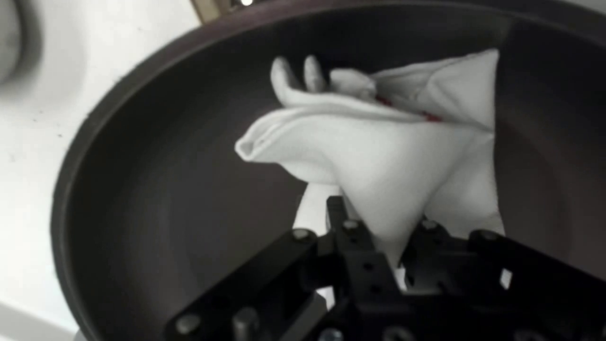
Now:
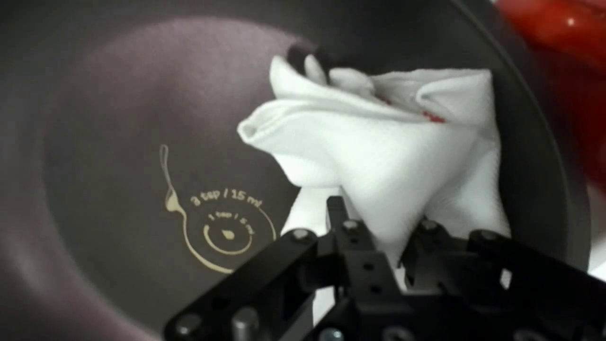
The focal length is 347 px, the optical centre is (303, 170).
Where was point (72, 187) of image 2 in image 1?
[212, 238]
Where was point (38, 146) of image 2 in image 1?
[184, 206]
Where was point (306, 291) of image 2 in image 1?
on the gripper
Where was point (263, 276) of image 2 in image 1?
on the gripper
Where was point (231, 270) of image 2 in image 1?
hidden
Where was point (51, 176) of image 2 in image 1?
[194, 231]
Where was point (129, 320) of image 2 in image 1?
out of view
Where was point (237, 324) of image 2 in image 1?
on the gripper
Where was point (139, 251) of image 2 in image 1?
hidden
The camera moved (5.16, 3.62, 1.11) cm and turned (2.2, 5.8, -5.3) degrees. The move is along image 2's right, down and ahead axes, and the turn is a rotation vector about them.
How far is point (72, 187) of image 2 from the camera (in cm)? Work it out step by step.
Same point in image 1: (212, 238)
Lens distortion: small
Corrected for the turn = (212, 238) rotated by (-2.2, -5.8, 5.3) degrees = (166, 244)
Shift in x = 166 - 72 = 94 px
Pixels from centre = 166 - 303 = -137 px
Depth = (focal length × move right - pixels from centre × move ahead) / shift = (347 × 5.16 - (-137) × 1.11) / 94 = (1790.52 - (-152.07)) / 94 = 1942.59 / 94 = 20.7 cm
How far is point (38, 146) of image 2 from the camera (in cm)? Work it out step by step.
Same point in image 1: (184, 206)
Lens distortion: small
Corrected for the turn = (184, 206) rotated by (-2.2, -5.8, 5.3) degrees = (139, 208)
Shift in x = 139 - 38 = 101 px
Pixels from centre = 139 - 303 = -164 px
Depth = (focal length × move right - pixels from centre × move ahead) / shift = (347 × 5.16 - (-164) × 1.11) / 101 = (1790.52 - (-182.04)) / 101 = 1972.56 / 101 = 19.5 cm
